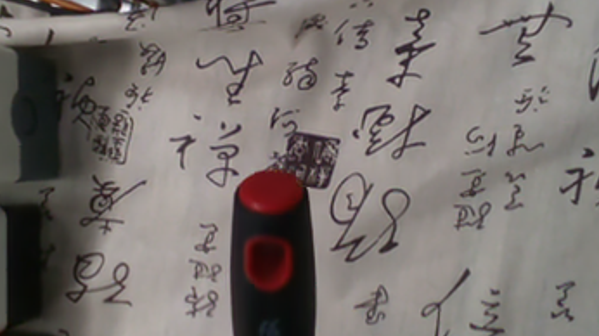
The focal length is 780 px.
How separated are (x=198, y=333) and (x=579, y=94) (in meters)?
0.249

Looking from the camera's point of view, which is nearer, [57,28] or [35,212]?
[57,28]

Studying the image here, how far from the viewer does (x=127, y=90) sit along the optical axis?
1.524ft

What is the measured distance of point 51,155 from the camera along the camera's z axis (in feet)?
1.533

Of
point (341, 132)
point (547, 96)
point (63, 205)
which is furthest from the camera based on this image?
point (63, 205)

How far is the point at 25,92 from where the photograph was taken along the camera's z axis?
44.1cm

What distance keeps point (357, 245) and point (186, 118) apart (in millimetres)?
123

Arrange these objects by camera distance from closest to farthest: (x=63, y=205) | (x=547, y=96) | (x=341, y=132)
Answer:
(x=547, y=96)
(x=341, y=132)
(x=63, y=205)

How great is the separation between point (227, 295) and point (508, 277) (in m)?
0.157

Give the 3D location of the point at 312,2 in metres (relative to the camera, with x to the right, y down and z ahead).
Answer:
(0.007, -0.087, 0.415)

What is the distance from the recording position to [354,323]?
17.17 inches

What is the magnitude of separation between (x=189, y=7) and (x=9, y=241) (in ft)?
0.561

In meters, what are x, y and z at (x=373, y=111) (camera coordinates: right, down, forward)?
(0.041, -0.031, 0.435)

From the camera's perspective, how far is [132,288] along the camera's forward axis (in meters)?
0.462

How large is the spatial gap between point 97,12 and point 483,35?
0.211 metres

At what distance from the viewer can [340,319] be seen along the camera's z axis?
0.438 m

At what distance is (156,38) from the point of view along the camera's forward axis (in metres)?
0.461

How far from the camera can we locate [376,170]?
0.427 metres

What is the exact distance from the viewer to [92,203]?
0.470 meters

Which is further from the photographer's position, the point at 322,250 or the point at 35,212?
the point at 35,212

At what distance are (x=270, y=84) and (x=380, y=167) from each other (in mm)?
78

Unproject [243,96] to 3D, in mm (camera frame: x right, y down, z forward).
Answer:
(-32, -41, 447)
